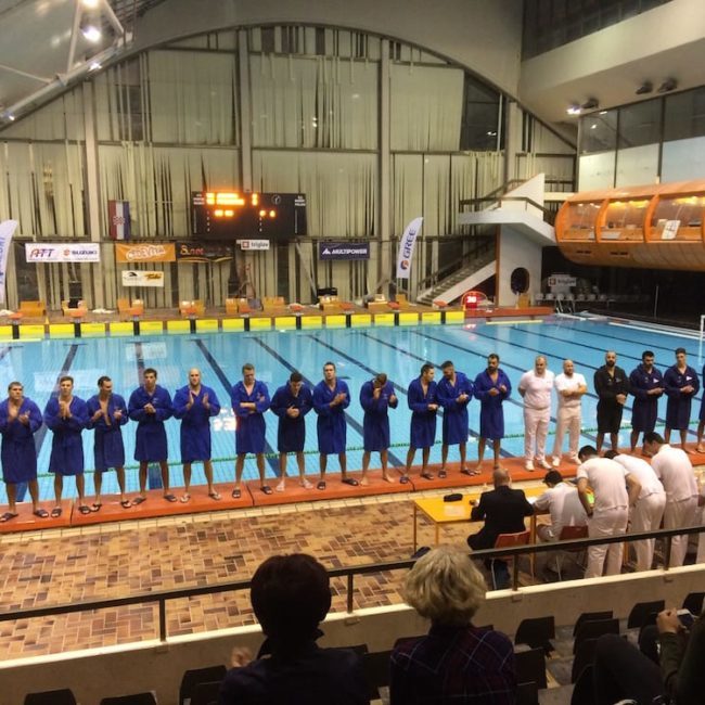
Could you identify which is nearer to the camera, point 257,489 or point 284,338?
point 257,489

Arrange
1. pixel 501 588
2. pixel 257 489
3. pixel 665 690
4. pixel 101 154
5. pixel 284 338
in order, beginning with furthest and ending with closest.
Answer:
1. pixel 101 154
2. pixel 284 338
3. pixel 257 489
4. pixel 501 588
5. pixel 665 690

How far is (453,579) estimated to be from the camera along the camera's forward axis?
2.04 m

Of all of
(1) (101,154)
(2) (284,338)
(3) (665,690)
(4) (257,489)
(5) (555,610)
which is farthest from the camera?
(1) (101,154)

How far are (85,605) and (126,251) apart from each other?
21.3m

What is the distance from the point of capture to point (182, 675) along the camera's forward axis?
12.5ft

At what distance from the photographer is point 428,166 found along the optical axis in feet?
86.4

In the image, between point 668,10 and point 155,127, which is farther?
point 155,127

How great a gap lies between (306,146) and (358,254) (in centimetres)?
412

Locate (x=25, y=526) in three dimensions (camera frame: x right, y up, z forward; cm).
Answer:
(-309, -165, 680)

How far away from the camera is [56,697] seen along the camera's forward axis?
3000 mm

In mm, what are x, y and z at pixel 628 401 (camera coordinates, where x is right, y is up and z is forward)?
(4507, -806, 11750)

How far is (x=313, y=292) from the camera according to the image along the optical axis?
25594mm

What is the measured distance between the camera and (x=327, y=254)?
25.2 meters

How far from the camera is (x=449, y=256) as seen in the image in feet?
89.0

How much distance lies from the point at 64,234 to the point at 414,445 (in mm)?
18757

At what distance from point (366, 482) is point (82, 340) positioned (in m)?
13.1

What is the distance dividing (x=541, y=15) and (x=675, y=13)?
7223 millimetres

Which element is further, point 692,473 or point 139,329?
point 139,329

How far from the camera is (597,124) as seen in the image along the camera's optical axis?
25312mm

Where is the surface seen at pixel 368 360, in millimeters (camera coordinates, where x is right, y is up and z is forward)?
(349, -181, 15977)

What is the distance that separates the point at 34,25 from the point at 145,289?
10.5 metres

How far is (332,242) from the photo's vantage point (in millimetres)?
25281
